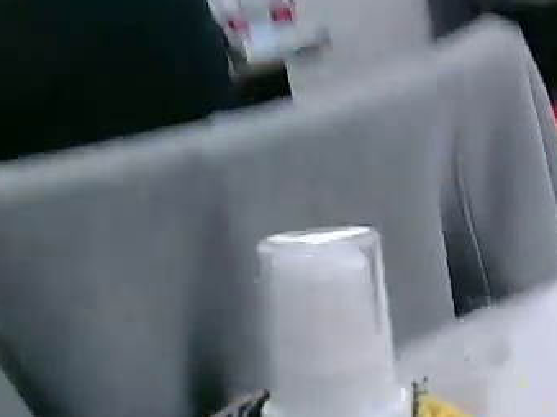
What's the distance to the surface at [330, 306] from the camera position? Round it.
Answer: about 11 centimeters
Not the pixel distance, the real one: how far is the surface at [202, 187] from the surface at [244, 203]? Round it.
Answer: about 3 centimeters
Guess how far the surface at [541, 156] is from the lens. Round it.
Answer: about 56 centimeters
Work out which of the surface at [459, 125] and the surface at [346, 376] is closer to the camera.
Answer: the surface at [346, 376]
